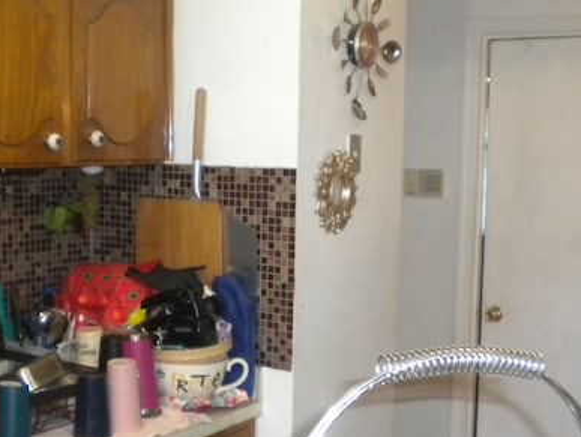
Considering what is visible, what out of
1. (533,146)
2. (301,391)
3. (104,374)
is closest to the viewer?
(104,374)

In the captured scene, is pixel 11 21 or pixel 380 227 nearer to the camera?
pixel 11 21

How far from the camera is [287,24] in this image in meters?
2.59

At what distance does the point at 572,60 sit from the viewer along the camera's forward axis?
3.63 metres

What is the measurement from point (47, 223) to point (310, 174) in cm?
79

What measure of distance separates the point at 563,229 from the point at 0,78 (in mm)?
2233

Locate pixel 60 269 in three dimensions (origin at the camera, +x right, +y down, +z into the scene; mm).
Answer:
(-691, 153, 2917)

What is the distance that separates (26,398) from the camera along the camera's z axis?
2057 millimetres

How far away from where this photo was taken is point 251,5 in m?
2.66

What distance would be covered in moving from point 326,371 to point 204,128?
2.53 ft

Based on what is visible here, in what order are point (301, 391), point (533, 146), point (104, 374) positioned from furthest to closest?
point (533, 146) > point (301, 391) > point (104, 374)

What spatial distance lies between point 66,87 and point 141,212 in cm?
53

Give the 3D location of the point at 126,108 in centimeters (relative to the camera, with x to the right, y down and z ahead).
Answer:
(-44, -30, 266)

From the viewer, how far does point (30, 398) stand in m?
2.19

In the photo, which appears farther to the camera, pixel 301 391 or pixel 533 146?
pixel 533 146

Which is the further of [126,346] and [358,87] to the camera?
[358,87]

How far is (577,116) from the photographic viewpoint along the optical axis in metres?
3.64

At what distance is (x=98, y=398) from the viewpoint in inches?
87.0

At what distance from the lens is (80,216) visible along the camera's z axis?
2.92 meters

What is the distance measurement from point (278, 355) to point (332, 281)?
289mm

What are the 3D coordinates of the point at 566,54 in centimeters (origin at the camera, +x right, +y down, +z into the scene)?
(101, -60, 364)

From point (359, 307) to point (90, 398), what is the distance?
101cm

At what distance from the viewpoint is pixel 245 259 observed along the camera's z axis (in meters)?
2.69
